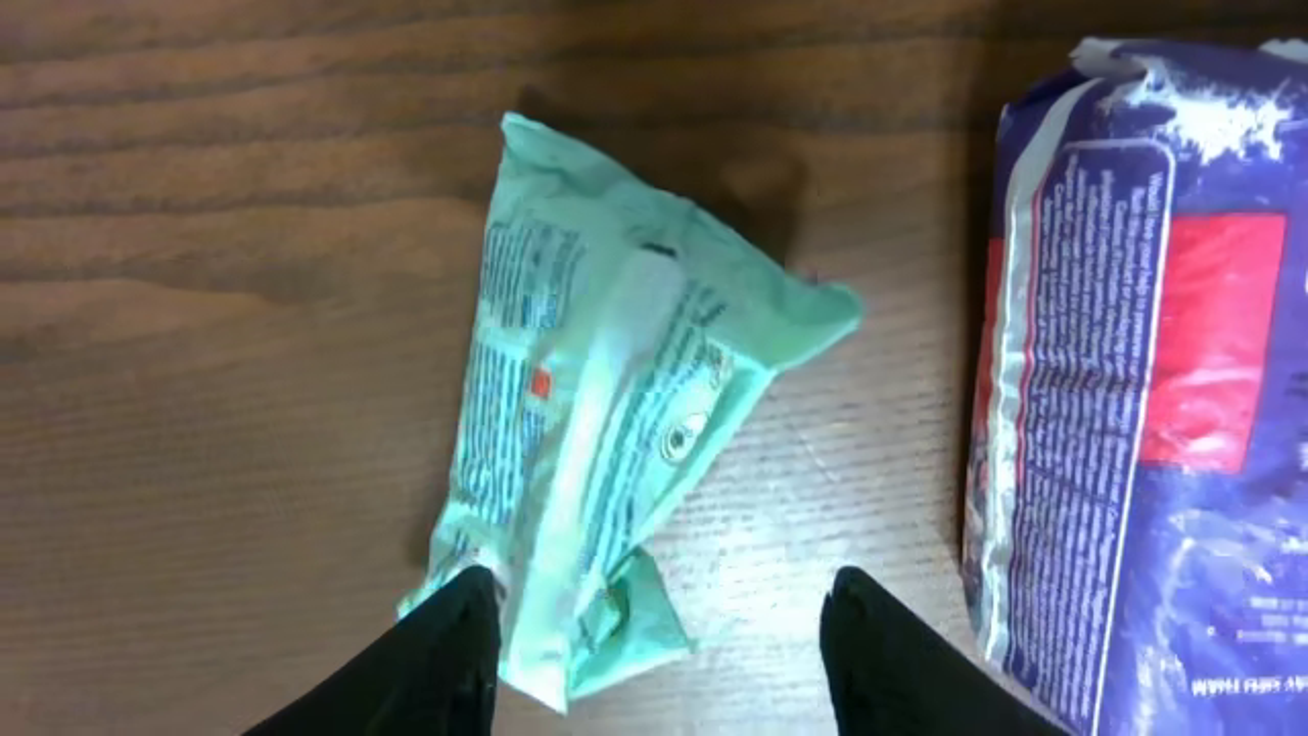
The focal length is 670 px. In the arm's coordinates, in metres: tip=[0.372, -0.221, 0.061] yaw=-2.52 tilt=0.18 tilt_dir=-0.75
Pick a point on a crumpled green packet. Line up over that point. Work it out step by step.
Crumpled green packet: pixel (614, 409)
Spot straight below the gripper: (661, 495)
Error right in the image ≈ -0.009 m
Error up in the image ≈ 0.019 m
Image right, in the arm's axes = (cos(yaw), sin(yaw)) = (cos(-2.52), sin(-2.52)) = (-0.813, -0.582)
Image up, in the arm's axes = (-sin(yaw), cos(yaw)) = (0.582, -0.813)
Move = error right × image right + error up × image up = -0.009 × (-0.813, -0.582) + 0.019 × (0.582, -0.813) = (0.018, -0.010) m
Target = tip + move = (0.372, -0.221) + (0.018, -0.010) = (0.390, -0.231) m
Length of the move = √(0.018² + (-0.010)²) = 0.021 m
Already lined up (within 0.02 m)? 0.021 ≥ 0.02, so no
